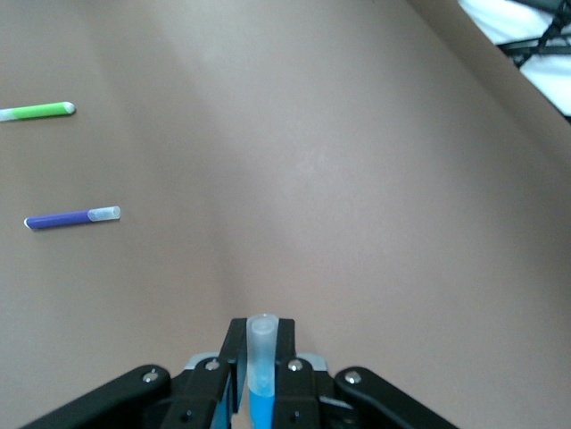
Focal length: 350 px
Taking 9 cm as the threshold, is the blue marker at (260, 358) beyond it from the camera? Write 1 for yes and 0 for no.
1
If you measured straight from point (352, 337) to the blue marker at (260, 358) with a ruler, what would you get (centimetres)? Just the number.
20.7
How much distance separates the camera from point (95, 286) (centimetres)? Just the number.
40.2
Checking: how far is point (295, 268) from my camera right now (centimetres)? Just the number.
36.0
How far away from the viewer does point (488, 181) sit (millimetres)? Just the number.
345
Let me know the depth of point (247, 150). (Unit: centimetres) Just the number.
41.0
